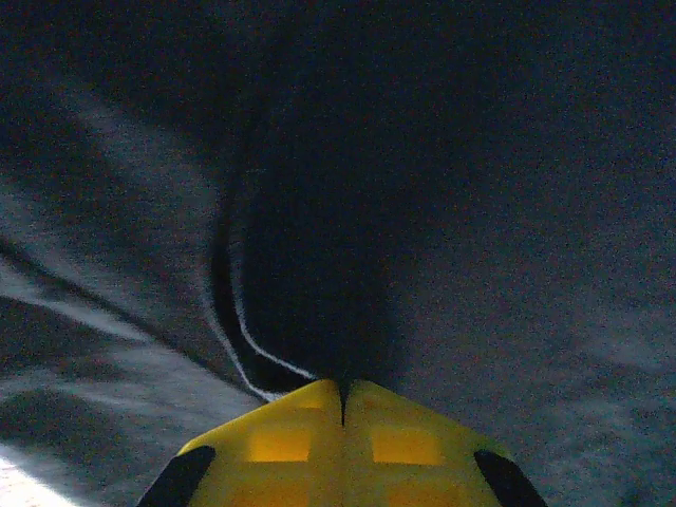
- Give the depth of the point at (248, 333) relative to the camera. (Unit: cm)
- approximately 12.4 cm
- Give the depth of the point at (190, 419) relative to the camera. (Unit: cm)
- approximately 13.9 cm
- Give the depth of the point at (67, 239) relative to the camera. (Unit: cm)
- approximately 9.7 cm
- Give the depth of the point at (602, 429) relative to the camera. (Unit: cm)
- approximately 20.6 cm
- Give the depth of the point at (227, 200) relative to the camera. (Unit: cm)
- approximately 10.2 cm
